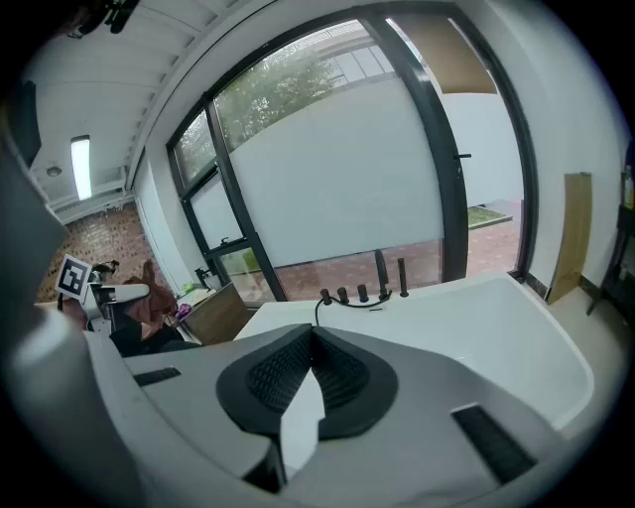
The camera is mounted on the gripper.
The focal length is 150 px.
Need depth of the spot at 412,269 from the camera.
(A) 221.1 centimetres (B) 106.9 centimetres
(B)

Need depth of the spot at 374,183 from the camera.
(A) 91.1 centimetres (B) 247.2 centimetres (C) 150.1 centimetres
(A)

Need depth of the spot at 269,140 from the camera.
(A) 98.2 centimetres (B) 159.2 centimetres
(A)

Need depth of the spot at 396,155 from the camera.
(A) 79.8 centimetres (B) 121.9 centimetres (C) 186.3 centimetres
(A)

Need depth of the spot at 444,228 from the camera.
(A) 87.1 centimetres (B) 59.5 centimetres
(A)

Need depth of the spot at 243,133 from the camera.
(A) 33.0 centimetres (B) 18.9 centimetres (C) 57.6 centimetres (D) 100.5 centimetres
(D)

